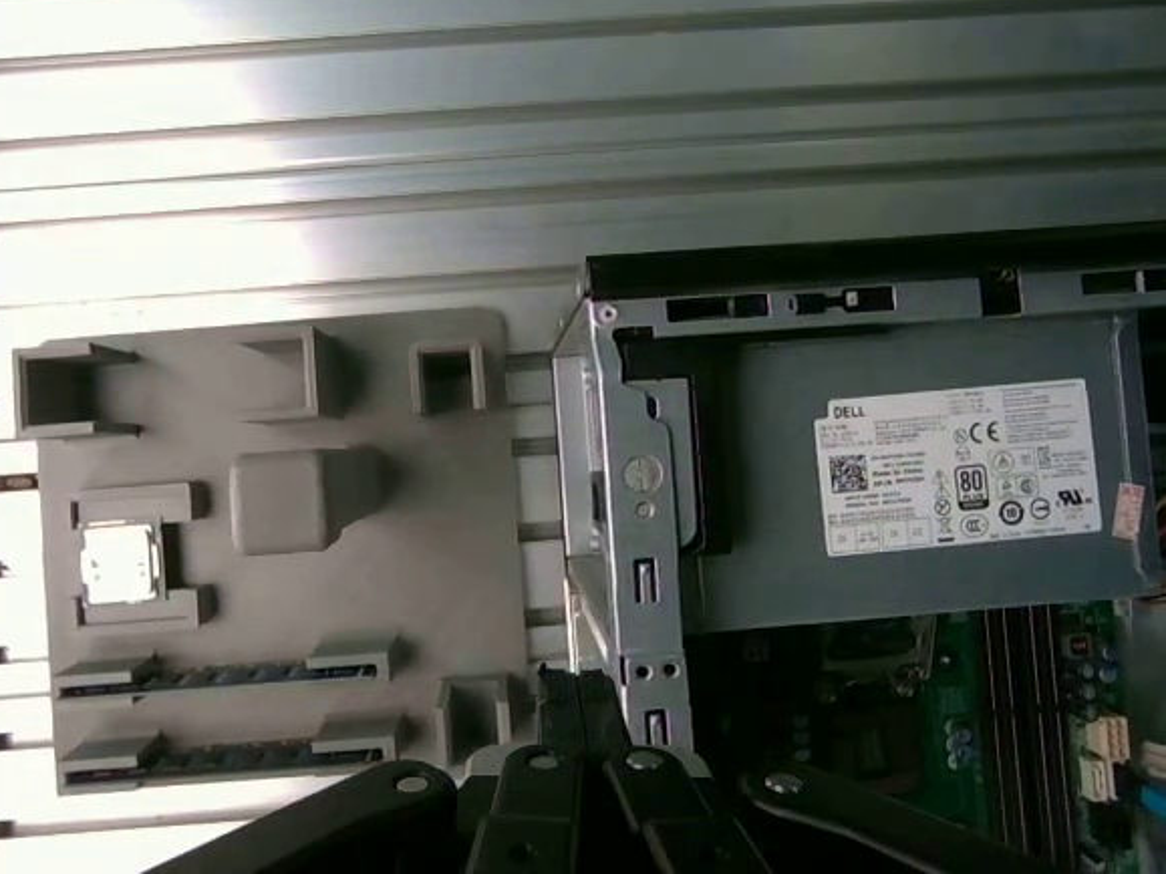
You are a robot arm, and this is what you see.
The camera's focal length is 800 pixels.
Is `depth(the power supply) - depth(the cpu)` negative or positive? Negative
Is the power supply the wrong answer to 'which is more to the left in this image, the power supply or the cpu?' Yes
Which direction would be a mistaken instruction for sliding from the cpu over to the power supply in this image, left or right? Left
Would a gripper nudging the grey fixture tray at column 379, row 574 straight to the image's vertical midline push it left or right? Right
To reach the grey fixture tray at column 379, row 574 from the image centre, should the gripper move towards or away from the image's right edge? Away from
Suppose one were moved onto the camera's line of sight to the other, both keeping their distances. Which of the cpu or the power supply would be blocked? The cpu
